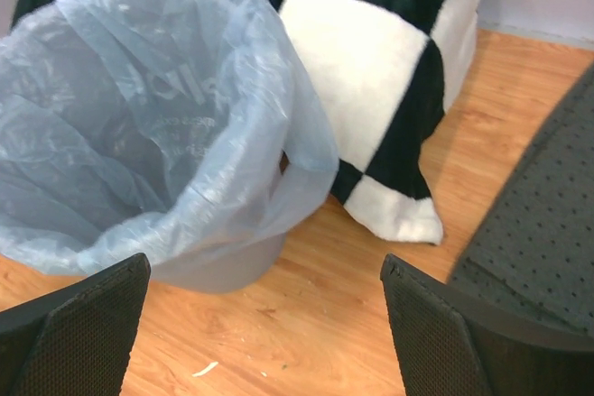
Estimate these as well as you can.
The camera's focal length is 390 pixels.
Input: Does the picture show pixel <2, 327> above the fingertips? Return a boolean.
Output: False
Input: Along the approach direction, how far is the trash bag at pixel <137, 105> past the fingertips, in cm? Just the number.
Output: 27.5
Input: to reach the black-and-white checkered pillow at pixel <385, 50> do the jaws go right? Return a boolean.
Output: True
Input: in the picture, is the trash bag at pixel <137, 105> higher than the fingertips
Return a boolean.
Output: True
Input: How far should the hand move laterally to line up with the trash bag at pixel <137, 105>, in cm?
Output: left 14.6
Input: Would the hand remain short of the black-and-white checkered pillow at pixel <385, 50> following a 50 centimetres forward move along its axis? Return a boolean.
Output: False
